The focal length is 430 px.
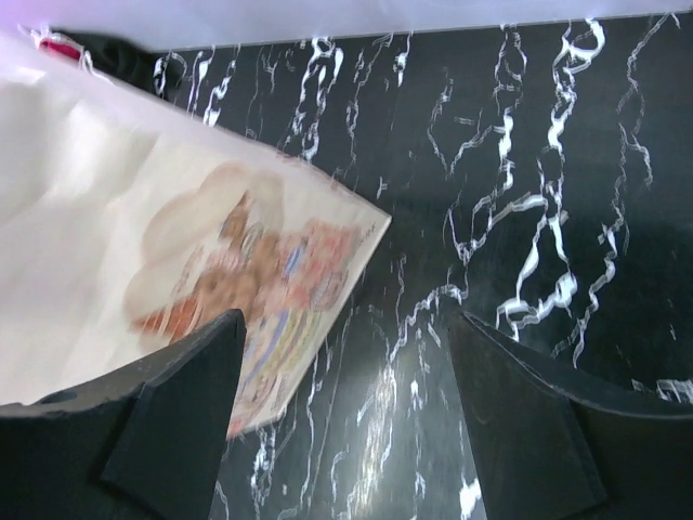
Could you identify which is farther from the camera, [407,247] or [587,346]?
[407,247]

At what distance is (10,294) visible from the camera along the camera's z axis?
14.4 cm

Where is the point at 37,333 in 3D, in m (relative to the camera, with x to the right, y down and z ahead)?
(-0.119, 0.026, 0.159)

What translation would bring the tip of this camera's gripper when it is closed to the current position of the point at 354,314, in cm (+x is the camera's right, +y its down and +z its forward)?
(0.5, 2.3, 21.0)

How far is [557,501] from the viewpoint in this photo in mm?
74

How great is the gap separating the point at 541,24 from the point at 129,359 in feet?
1.121

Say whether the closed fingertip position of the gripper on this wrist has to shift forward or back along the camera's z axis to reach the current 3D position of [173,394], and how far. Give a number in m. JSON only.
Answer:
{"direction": "back", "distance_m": 0.060}

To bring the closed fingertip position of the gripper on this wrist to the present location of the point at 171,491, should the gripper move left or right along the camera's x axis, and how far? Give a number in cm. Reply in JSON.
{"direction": "left", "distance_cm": 3.6}

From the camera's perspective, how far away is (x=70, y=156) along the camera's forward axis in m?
0.144

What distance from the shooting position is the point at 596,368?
0.895ft

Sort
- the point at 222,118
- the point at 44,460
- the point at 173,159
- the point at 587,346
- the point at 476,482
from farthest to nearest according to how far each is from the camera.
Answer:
the point at 222,118 > the point at 476,482 > the point at 587,346 > the point at 173,159 > the point at 44,460

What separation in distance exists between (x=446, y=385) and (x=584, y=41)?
26.1 cm

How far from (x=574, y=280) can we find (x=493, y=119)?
0.426 feet

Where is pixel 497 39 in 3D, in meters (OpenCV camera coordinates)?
(0.110, -0.169, 0.316)

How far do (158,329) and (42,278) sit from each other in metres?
0.065

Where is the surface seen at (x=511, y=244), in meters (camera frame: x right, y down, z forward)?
(0.115, -0.015, 0.303)

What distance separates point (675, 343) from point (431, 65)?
0.856 feet

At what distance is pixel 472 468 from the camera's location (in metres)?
0.306

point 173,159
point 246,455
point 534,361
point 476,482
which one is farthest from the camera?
point 246,455

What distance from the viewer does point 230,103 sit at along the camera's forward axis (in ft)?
1.463

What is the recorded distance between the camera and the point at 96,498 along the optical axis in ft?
0.216

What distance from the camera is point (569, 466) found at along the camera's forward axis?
6.9 centimetres

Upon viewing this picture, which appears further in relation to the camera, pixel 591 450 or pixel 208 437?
pixel 208 437

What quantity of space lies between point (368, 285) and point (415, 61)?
0.189 metres

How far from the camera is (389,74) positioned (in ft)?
1.175

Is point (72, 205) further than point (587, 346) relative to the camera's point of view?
No

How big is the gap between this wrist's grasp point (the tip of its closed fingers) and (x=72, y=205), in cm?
10.8
